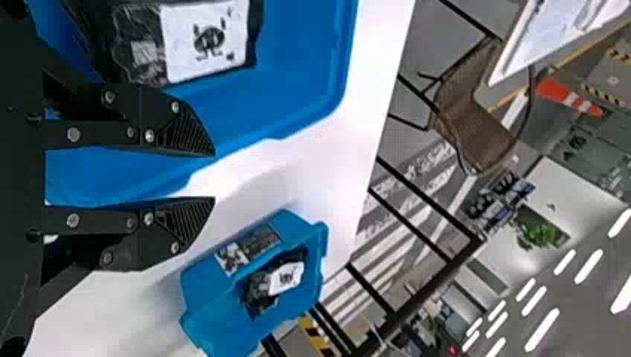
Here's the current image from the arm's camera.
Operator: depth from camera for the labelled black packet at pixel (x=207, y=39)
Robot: 0.231 m
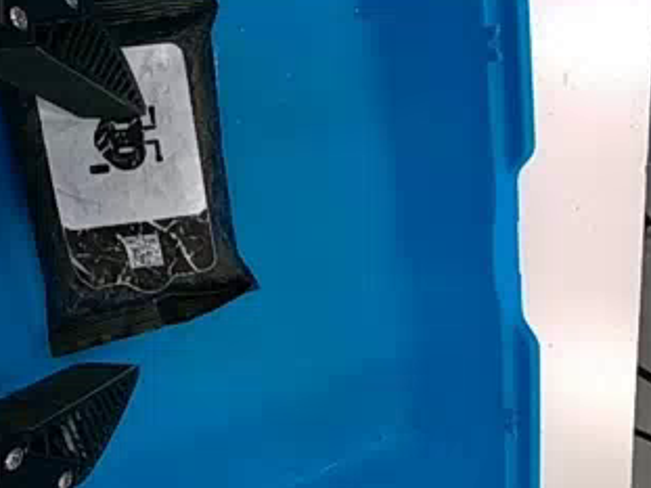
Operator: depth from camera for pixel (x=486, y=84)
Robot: 0.188 m
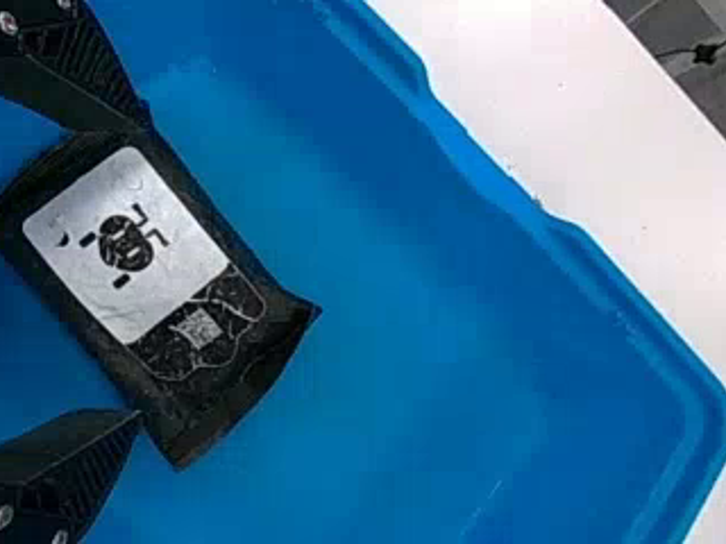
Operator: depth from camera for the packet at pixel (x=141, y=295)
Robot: 0.196 m
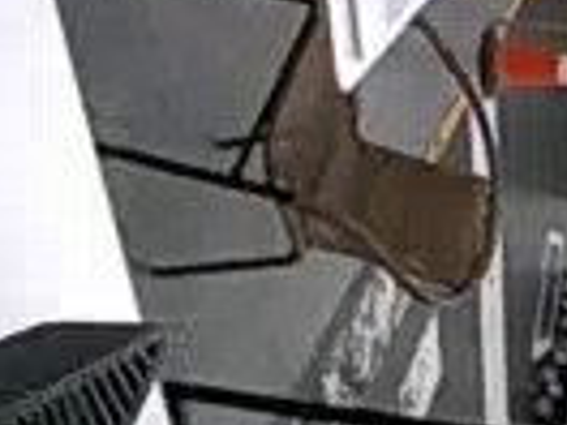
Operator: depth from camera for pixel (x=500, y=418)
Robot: 6.446 m
